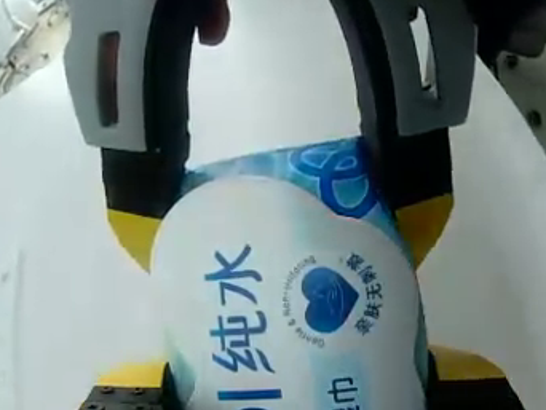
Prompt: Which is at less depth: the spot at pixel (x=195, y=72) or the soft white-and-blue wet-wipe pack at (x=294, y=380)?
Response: the soft white-and-blue wet-wipe pack at (x=294, y=380)

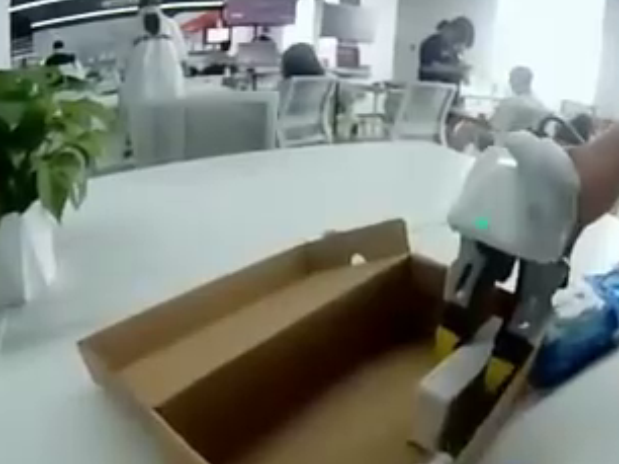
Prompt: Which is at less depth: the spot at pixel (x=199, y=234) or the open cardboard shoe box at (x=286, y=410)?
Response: the open cardboard shoe box at (x=286, y=410)

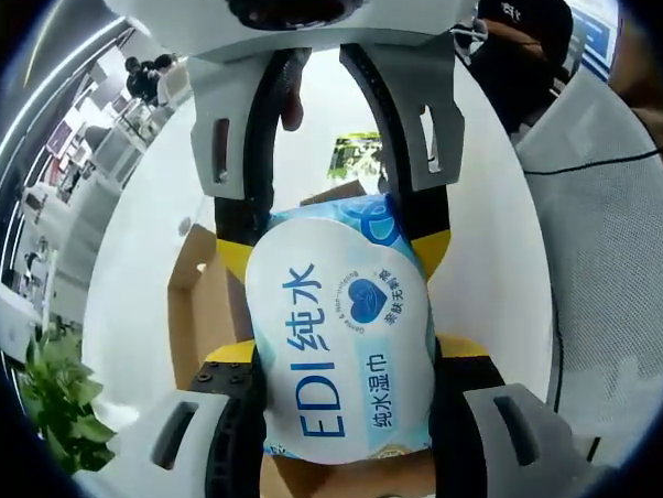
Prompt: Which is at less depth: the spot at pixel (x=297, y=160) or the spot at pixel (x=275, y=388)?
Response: the spot at pixel (x=275, y=388)

